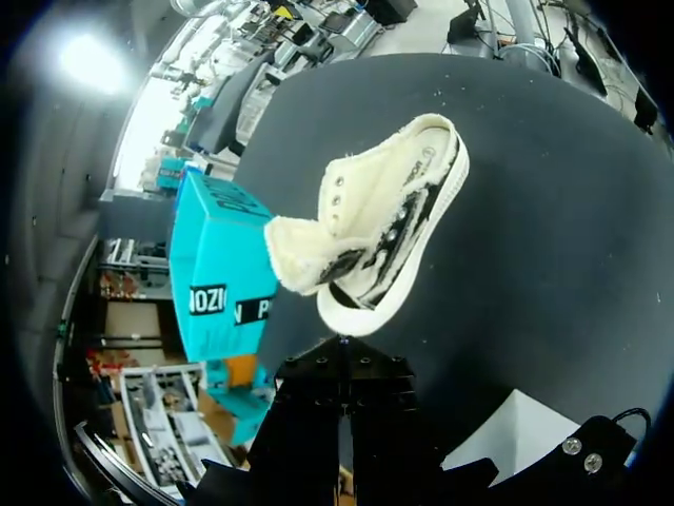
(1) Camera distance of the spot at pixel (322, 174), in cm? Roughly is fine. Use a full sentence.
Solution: Seen from the camera, the spot at pixel (322, 174) lies at a depth of 34 cm.
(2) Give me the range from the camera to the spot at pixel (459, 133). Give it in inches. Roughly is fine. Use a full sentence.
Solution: From the viewpoint of this photo, the spot at pixel (459, 133) is 8 in away.
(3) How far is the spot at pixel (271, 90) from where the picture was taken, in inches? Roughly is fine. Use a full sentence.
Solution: The camera sees the spot at pixel (271, 90) at a depth of 88 in.
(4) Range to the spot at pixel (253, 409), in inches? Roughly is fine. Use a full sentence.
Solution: The spot at pixel (253, 409) is at a depth of 48 in.
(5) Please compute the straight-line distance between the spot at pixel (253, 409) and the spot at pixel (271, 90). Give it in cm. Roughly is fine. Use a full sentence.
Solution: Between the spot at pixel (253, 409) and the spot at pixel (271, 90), the distance is 356 cm.
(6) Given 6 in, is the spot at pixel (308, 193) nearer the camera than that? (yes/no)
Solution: No
